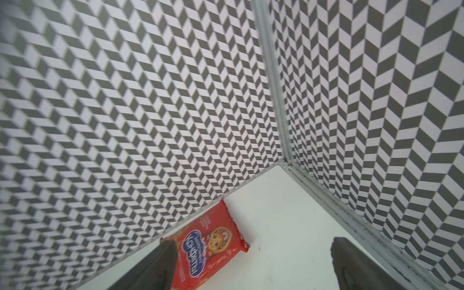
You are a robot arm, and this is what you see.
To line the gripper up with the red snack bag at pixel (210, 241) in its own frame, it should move 8.6 centimetres to the left and 32.5 centimetres down.
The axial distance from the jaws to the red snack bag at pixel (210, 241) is 23.6 centimetres.
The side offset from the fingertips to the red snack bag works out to 8.6 centimetres to the left.
